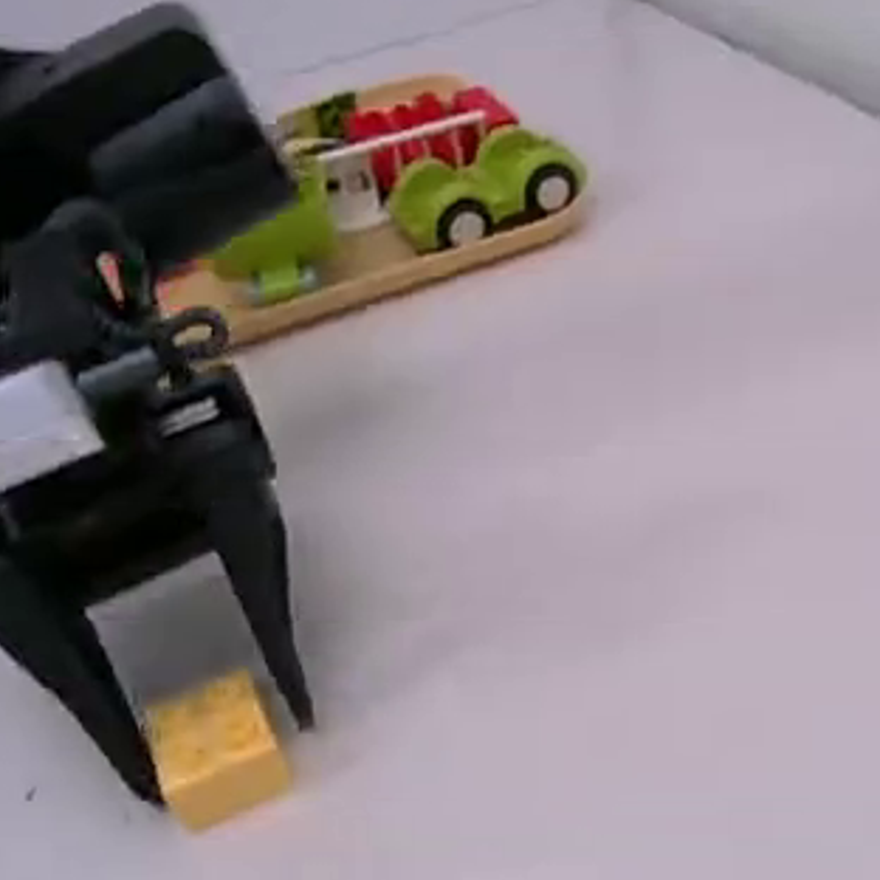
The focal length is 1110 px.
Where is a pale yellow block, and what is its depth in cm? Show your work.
Location: (218, 757)
Edge pixels: (189, 691), (239, 811)
Span in pixels = sqrt((239 - 189)**2 + (811 - 691)**2) = 130 px
Actual span ~ 3.9 cm
Depth = focal length * actual span / span in pixels = 1110 * 3.9 / 130 = 33.3 cm
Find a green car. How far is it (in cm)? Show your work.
Location: (526, 176)
Edge pixels: (392, 219), (569, 155)
Span in pixels = sqrt((569 - 392)**2 + (219 - 155)**2) = 188 px
Actual span ~ 9.4 cm
Depth = focal length * actual span / span in pixels = 1110 * 9.4 / 188 = 55.5 cm
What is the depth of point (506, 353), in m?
0.48
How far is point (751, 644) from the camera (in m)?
0.33
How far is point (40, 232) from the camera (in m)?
0.31
